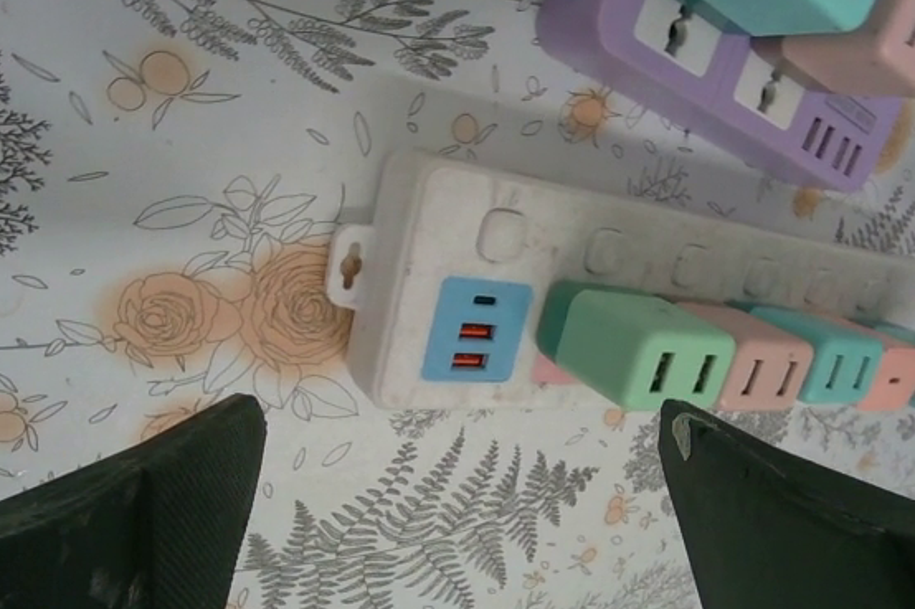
how far is the teal plug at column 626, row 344 from the camera along each axis (x right, y down, z forward)? give three numbers in centimeters.
Answer: (4.8, 0.4, 18.0)
